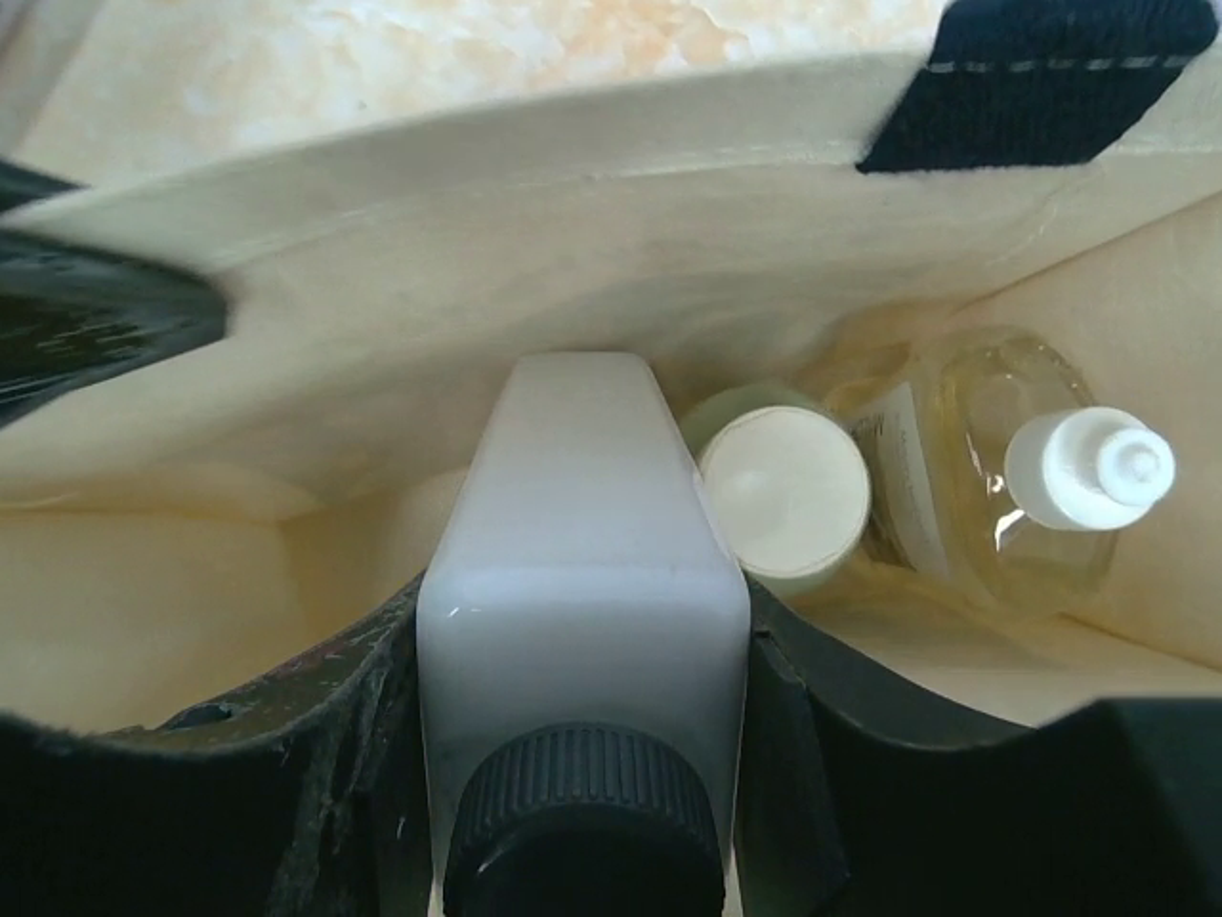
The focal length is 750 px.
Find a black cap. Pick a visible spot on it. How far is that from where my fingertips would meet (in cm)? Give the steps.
Where the fingertips would meet: pixel (592, 566), depth ≈ 14.9 cm
Black cap: pixel (583, 820), depth ≈ 8.0 cm
Forward = object depth − fingertip depth = 8.0 − 14.9 = -6.9 cm
Right of the fingertips ≈ 0.1 cm
Down from the fingertips ≈ 1.8 cm
Straight-line distance = √(forward² + right² + down²) = √((-6.9)² + 0.1² + 1.8²) = 7.1 cm
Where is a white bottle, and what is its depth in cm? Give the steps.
Pixel: (583, 593)
Edge pixels: (419, 636), (748, 616)
Span in the image = √((748 − 419)² + (636 − 616)²) = 330 px
Actual span ≈ 4.3 cm
Distance from the camera = focal length × actual span / span in the image = 750 × 4.3 / 330 = 9.8 cm
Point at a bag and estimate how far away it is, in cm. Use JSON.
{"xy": [558, 214], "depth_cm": 13.1}
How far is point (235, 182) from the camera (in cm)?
10.8
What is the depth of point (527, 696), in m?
0.096
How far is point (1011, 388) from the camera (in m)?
0.220
